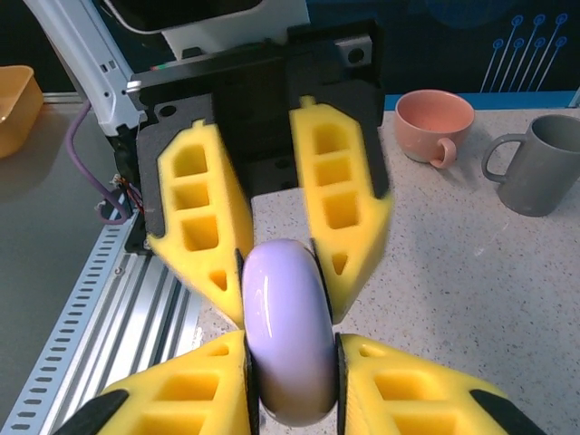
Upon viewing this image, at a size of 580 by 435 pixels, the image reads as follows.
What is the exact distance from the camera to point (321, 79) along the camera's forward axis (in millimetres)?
115

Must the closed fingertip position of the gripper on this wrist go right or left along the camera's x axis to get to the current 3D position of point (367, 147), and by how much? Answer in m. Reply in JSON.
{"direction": "right", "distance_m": 0.022}

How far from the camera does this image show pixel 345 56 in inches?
5.10

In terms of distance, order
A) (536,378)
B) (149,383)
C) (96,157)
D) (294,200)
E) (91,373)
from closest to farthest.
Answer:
1. (149,383)
2. (536,378)
3. (91,373)
4. (294,200)
5. (96,157)

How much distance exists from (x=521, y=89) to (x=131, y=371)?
845mm

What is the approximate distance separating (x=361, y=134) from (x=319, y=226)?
31 mm

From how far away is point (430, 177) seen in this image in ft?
1.82

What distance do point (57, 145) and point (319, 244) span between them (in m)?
0.74

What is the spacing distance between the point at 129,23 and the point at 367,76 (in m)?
0.09

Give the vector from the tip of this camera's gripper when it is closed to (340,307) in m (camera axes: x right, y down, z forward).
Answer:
(0.012, -0.011, 0.003)

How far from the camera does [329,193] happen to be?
0.10 m

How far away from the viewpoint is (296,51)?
12.3 cm

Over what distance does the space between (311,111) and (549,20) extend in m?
0.75

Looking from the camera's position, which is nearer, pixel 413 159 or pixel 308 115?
pixel 308 115

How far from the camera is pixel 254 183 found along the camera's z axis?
0.16m

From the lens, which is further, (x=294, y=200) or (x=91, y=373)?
(x=294, y=200)

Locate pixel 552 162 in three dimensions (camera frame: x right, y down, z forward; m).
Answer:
(0.314, -0.070, 0.422)

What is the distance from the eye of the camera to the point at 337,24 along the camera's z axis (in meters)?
0.13

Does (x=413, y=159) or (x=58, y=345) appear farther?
(x=413, y=159)

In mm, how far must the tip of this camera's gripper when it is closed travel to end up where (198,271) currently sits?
35

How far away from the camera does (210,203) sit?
0.341 ft

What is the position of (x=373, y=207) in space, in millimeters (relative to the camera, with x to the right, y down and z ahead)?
(24, -4, 102)

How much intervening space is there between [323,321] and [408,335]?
351 millimetres

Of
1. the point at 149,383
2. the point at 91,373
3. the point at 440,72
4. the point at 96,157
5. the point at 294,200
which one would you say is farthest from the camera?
the point at 440,72

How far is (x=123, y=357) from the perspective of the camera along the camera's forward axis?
393 millimetres

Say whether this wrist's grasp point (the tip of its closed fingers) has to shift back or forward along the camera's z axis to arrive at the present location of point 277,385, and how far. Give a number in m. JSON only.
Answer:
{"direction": "back", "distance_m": 0.017}

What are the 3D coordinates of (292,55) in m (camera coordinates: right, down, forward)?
(0.000, -0.057, 0.121)
